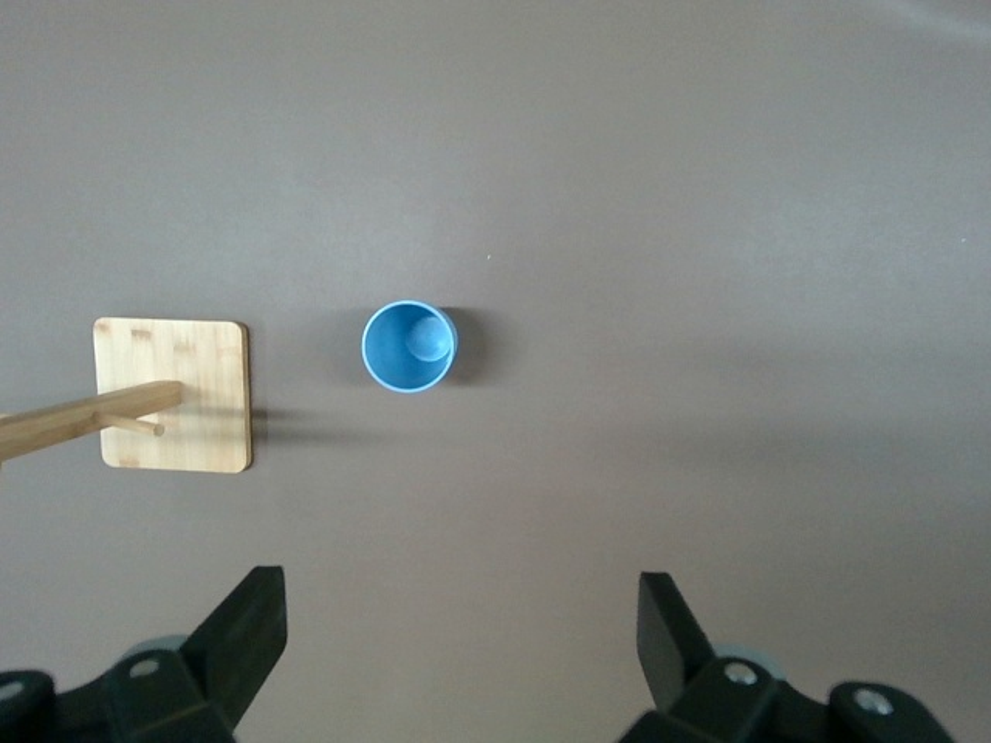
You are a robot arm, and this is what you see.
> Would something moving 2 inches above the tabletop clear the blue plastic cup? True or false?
False
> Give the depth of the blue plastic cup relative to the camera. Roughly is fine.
24 inches
